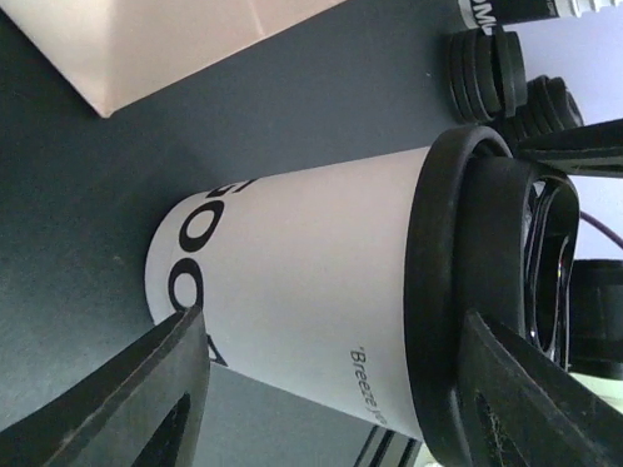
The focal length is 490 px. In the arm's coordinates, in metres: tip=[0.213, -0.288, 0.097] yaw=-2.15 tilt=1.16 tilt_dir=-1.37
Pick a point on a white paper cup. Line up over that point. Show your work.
White paper cup: at (305, 267)
Where the gripper would land: (68, 321)
Gap right in the picture ≈ 0.013 m
Gap up in the picture ≈ 0.015 m
Picture right, in the arm's axes = (cos(yaw), sin(yaw)) = (cos(-2.15), sin(-2.15)) = (-0.547, -0.837)
Picture up, in the arm's axes = (-sin(yaw), cos(yaw)) = (0.837, -0.547)
Move = gap right · picture right + gap up · picture up = 0.013 · (-0.547, -0.837) + 0.015 · (0.837, -0.547) = (0.005, -0.019) m
Target = tip + move = (0.213, -0.288) + (0.005, -0.019) = (0.218, -0.307) m
Length of the move = √(0.005² + (-0.019)²) = 0.01965 m
Lined up to begin with (within 0.02 m)? 0.01965 < 0.02, so yes
